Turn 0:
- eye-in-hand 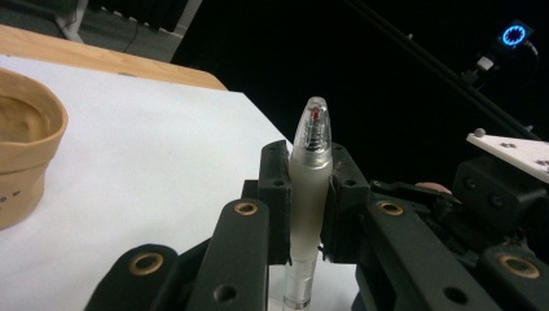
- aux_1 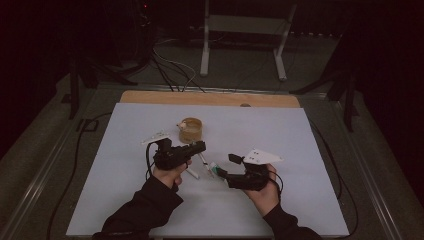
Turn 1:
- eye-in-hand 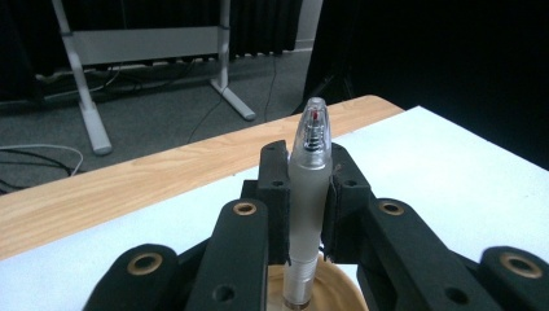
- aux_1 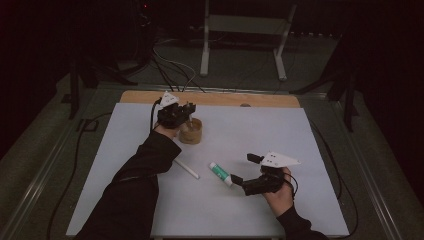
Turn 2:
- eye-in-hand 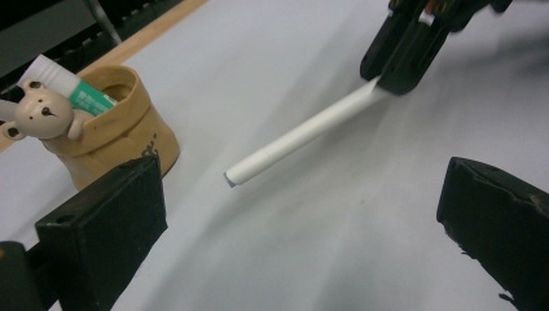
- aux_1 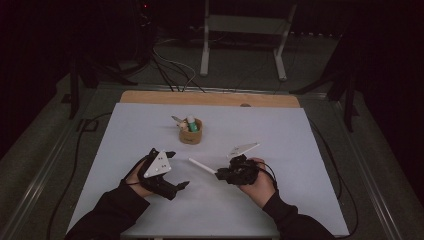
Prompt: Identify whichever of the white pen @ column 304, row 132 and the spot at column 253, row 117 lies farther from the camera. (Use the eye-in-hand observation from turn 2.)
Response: The spot at column 253, row 117.

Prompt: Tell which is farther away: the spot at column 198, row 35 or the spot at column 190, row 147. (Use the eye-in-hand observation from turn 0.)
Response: The spot at column 198, row 35.

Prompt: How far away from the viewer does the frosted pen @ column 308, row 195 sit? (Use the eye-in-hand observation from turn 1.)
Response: About 8.4 cm.

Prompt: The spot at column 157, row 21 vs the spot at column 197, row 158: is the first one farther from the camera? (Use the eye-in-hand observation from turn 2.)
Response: Yes.

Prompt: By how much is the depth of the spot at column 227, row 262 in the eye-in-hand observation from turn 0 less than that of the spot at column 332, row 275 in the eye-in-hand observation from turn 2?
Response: 11.4 cm.

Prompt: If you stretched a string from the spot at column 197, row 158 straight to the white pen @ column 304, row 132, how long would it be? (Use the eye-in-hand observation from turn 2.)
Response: About 11.6 cm.

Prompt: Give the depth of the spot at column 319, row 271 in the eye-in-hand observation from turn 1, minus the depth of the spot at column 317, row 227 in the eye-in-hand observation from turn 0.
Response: 6.6 cm.

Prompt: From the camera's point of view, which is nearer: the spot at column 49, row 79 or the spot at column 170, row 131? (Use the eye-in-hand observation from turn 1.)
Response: The spot at column 170, row 131.

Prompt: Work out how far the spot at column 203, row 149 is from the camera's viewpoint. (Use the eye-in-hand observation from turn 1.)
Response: About 36.8 cm.

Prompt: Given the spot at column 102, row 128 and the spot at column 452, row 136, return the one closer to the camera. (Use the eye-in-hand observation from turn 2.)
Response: The spot at column 102, row 128.

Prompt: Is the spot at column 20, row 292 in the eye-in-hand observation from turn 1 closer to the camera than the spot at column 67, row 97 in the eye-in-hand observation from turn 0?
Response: Yes.

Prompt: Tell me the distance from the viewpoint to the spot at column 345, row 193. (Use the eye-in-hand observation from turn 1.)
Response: About 7.5 cm.

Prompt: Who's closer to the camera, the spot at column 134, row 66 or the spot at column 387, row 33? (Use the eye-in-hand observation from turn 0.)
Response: The spot at column 134, row 66.

